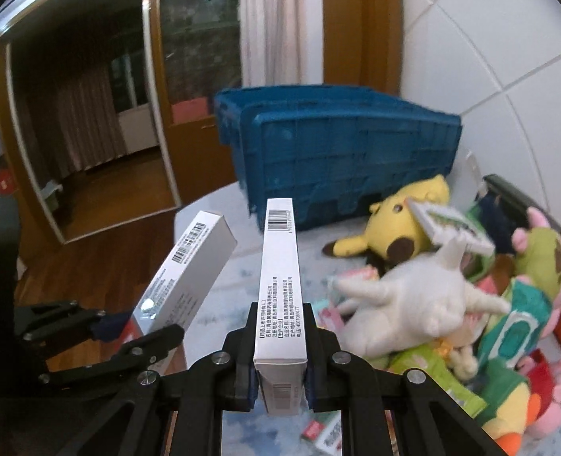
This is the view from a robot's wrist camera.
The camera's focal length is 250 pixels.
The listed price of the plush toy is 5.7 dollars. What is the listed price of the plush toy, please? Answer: 5.7 dollars.
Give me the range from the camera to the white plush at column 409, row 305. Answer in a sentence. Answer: Seen from the camera, the white plush at column 409, row 305 lies at a depth of 222 mm.
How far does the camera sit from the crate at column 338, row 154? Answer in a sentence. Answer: In this image, the depth of the crate at column 338, row 154 is roughly 417 mm.
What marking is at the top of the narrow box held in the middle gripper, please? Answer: A black barcode.
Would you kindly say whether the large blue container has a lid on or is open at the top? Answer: It appears open at the top.
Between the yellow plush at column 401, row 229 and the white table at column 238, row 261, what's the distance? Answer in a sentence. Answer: A straight line from the yellow plush at column 401, row 229 to the white table at column 238, row 261 would be 327 mm long.
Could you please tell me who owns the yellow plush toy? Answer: Sorry, the photo can't show that.
